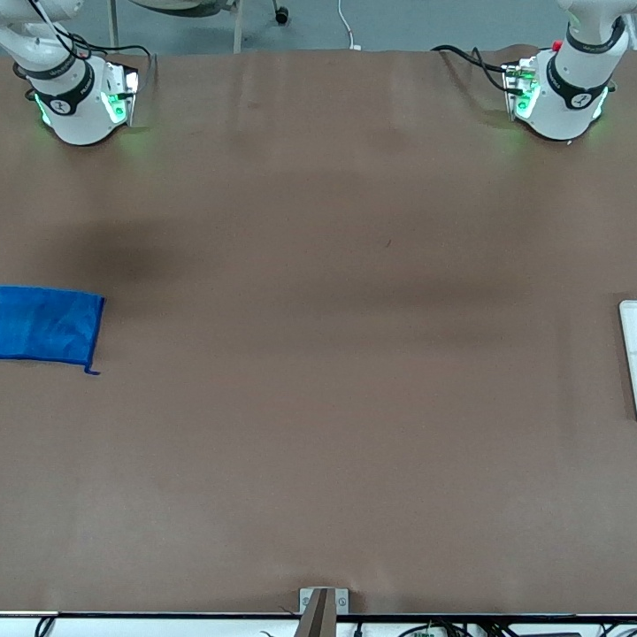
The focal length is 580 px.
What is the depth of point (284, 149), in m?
1.277
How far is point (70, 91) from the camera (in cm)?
117.0
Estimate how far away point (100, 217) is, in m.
1.246
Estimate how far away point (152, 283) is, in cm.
118.4
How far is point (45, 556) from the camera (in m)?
1.002
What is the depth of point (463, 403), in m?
1.078
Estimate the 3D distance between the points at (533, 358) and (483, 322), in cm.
11.6
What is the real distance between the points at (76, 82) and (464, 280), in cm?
88.2
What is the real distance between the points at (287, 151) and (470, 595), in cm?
94.4
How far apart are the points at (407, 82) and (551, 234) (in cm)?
48.5
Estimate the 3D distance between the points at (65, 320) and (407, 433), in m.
0.703
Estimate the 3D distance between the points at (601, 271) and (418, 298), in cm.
37.8
